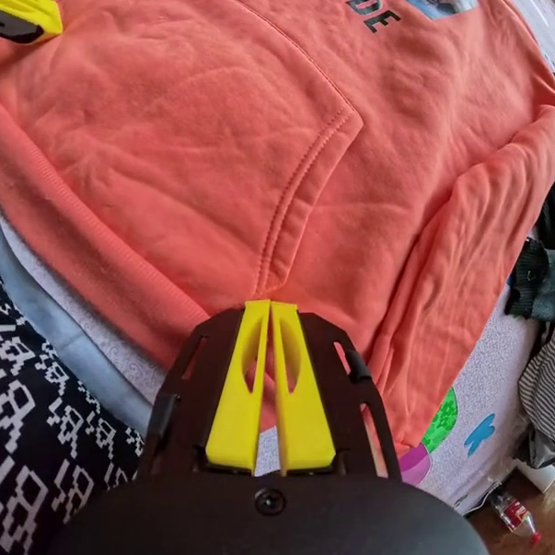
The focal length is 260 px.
depth of the spot at <469, 211>: 21.5 centimetres
the spot at <469, 211> distance from the spot at <406, 260>: 8.9 centimetres
more remote of the spot at <406, 260> and the spot at <441, 468>: the spot at <441, 468>
the spot at <185, 215> vs the spot at <423, 346> farther: the spot at <423, 346>
the spot at <63, 163> camera depth: 14.6 centimetres
est. distance the spot at <67, 313> to the spot at <423, 346>: 36.6 centimetres
sensor-to-spot at <67, 313> distance: 17.9 centimetres
